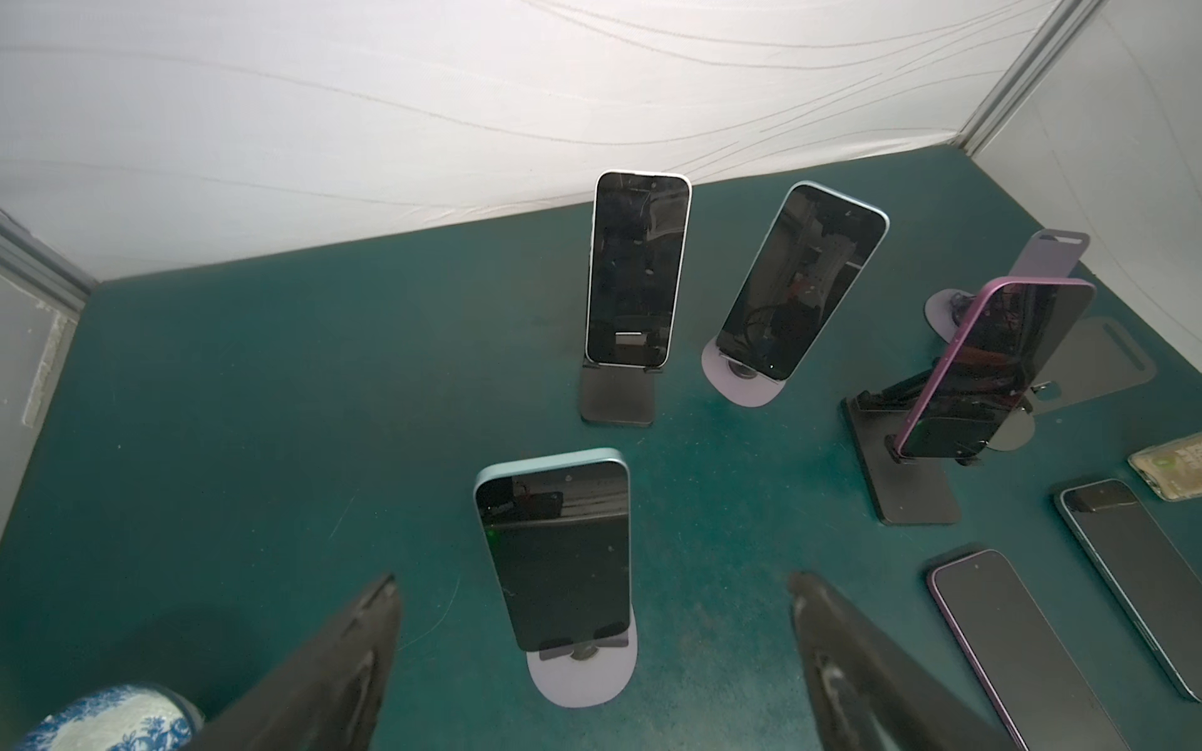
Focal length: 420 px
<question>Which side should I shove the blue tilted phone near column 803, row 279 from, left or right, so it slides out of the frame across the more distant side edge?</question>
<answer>right</answer>
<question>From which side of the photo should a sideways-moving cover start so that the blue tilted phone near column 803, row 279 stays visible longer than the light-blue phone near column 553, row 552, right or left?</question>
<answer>left</answer>
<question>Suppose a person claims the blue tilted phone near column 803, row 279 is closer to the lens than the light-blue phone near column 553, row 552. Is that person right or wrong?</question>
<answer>wrong</answer>
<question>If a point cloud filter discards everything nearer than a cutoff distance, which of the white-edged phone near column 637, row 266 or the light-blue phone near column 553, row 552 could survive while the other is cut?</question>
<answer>the white-edged phone</answer>
